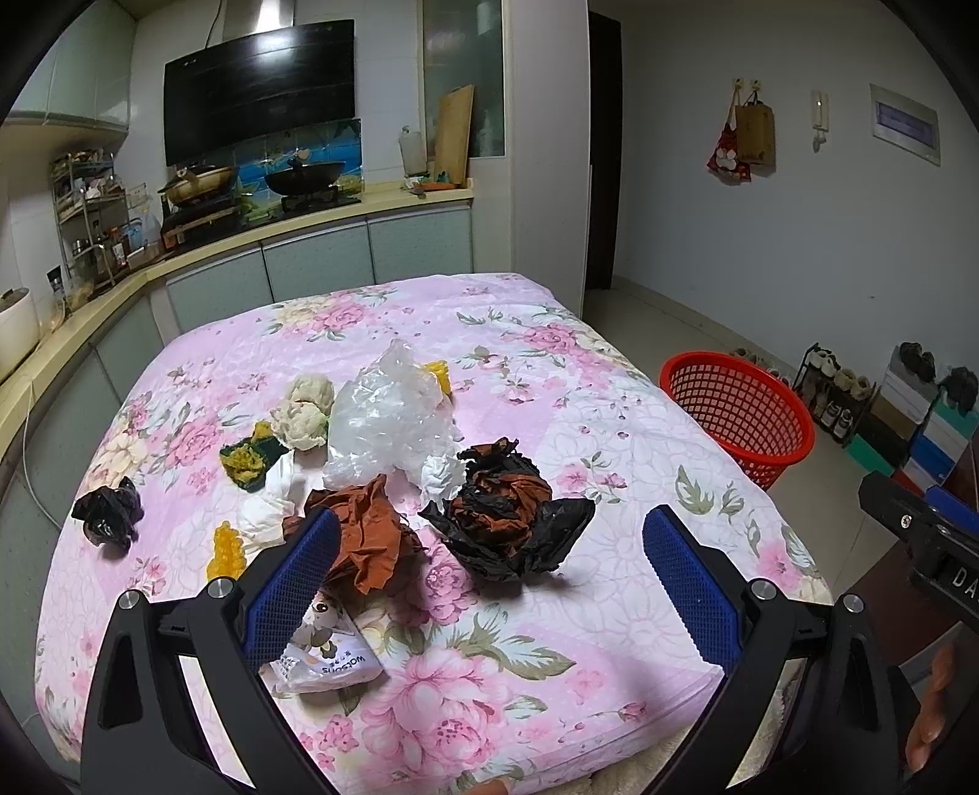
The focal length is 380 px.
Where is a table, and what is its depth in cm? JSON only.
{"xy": [612, 612], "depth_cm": 17.9}
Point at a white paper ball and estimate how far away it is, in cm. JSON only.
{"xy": [442, 476], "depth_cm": 21.7}
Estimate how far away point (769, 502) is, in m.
0.232
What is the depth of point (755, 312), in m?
1.647
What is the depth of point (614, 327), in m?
2.000
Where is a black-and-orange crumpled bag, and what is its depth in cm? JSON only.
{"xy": [508, 508], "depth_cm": 18.9}
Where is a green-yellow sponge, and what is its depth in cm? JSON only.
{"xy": [248, 459], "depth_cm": 24.5}
